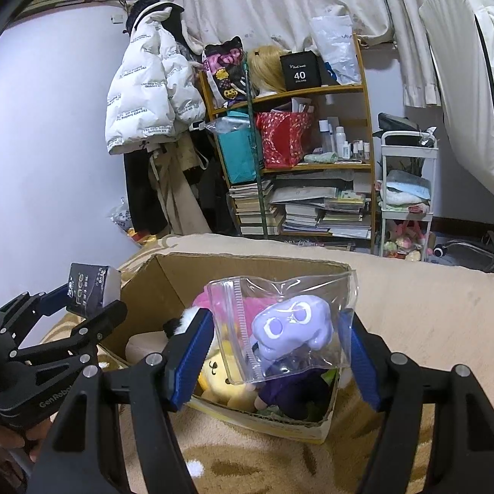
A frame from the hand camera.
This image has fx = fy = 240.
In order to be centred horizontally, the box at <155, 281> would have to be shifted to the right.
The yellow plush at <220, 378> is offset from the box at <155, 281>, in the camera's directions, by 10.6 cm right, 8.3 cm down and 8.2 cm back.
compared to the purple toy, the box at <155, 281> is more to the left in this shot.
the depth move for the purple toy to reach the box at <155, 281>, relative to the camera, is farther
